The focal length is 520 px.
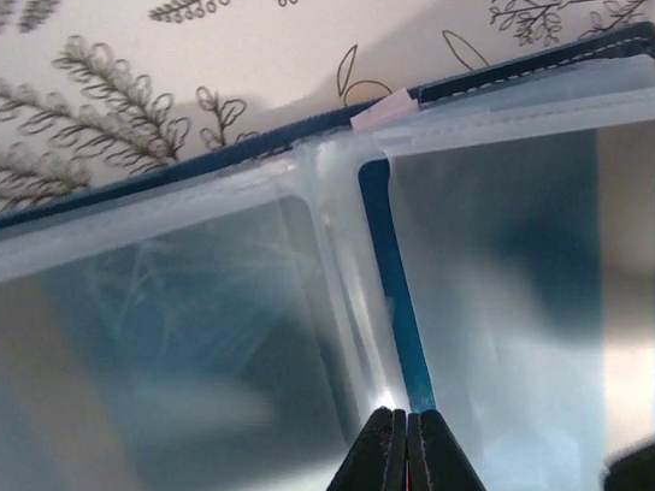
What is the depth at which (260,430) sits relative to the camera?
0.092 meters

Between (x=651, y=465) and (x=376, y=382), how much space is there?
47 mm

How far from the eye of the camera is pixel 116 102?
81mm

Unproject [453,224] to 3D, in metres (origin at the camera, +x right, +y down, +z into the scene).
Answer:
(0.021, -0.003, 0.084)

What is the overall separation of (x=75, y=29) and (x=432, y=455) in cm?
7.7

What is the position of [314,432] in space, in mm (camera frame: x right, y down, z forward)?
(-2, 34, 95)

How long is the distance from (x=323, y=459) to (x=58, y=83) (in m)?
0.075

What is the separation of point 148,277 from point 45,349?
0.056ft

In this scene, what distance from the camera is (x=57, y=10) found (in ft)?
0.247

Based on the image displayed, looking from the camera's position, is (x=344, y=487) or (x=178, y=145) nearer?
(x=344, y=487)

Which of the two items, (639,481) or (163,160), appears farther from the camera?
(163,160)

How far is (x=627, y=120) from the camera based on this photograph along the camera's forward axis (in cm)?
7.1

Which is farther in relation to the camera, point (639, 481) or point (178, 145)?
point (178, 145)

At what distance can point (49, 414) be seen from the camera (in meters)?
0.082

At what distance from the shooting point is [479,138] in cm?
7.8

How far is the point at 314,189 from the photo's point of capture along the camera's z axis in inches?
3.24

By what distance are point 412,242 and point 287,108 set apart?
3.0 cm

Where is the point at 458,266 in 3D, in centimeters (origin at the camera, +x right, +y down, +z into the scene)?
(2.2, 0.4, 8.7)

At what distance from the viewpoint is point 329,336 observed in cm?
9.0

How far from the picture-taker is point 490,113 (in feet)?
0.270

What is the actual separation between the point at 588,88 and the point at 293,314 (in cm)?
6.8
